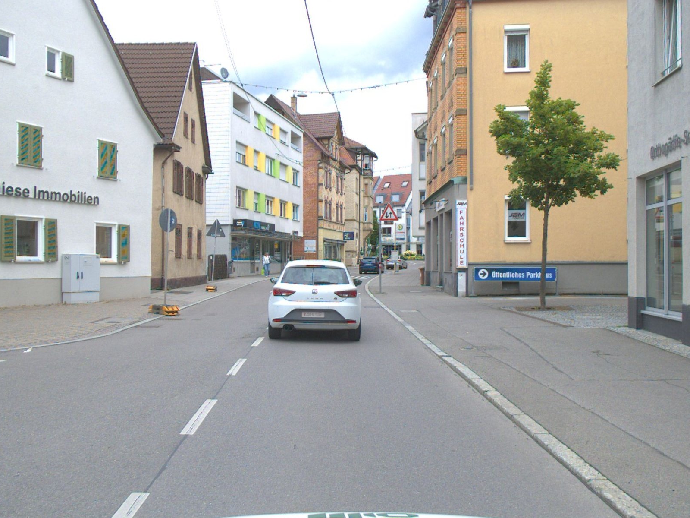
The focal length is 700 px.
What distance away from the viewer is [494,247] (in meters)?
26.9

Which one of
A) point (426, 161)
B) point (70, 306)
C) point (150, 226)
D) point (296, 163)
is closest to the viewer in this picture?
point (70, 306)

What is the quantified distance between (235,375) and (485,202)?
64.1ft

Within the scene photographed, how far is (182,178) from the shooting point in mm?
31656

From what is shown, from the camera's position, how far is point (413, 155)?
41871 mm

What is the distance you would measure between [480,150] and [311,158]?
46470mm

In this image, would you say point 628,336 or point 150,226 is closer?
point 628,336

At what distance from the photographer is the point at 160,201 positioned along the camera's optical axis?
29.3m

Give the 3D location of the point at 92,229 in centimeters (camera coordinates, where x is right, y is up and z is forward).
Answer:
(-784, 87, 2140)

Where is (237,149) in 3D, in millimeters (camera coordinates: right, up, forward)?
(-7569, 7409, 49014)

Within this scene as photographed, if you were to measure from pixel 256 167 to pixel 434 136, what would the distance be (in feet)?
72.3

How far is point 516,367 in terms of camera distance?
9.64 metres

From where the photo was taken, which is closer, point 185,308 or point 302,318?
point 302,318

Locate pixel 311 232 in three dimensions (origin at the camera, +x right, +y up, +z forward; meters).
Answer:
(-3.48, 2.57, 72.33)

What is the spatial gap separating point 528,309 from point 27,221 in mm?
14133

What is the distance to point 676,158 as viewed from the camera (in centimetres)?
1209

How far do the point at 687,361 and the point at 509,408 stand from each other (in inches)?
157

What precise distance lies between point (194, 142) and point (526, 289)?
1767cm

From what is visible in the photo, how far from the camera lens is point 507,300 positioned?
2327cm

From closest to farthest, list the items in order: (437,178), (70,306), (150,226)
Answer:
(70,306) < (150,226) < (437,178)

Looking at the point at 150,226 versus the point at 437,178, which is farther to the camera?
the point at 437,178

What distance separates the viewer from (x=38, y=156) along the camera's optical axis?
64.2 ft

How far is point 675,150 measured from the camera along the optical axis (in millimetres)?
12076
